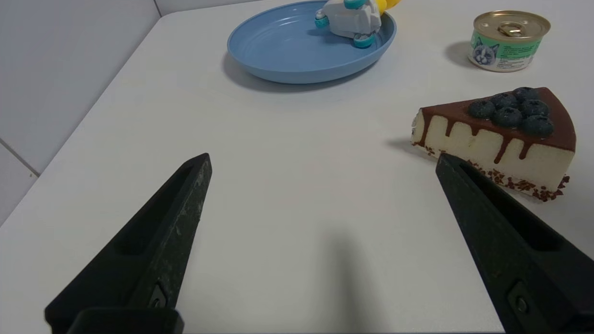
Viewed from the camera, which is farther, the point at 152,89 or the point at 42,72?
the point at 152,89

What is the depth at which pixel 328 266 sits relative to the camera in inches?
7.23

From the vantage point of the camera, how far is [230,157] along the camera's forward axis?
0.866 ft

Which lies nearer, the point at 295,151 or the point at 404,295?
the point at 404,295

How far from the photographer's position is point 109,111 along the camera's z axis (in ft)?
1.134

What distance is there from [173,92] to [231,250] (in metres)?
0.235

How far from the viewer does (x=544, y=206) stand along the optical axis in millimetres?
194

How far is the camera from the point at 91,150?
0.974 feet

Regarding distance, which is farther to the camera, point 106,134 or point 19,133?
point 106,134

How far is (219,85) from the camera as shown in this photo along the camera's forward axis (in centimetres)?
35.3

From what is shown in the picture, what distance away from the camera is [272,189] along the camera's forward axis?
233 millimetres

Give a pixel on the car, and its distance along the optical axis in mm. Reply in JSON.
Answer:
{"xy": [353, 16], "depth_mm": 344}

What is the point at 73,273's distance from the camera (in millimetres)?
200

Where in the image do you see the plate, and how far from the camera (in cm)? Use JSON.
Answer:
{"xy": [284, 47], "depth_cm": 39.2}

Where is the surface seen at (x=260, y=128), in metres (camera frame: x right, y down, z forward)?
(-0.034, -0.036, 0.289)

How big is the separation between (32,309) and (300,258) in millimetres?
167

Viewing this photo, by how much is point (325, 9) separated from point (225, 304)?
1.128 feet

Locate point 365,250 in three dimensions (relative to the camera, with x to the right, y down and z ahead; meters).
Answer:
(0.042, 0.051, 0.188)

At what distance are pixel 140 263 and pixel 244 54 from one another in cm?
35.4
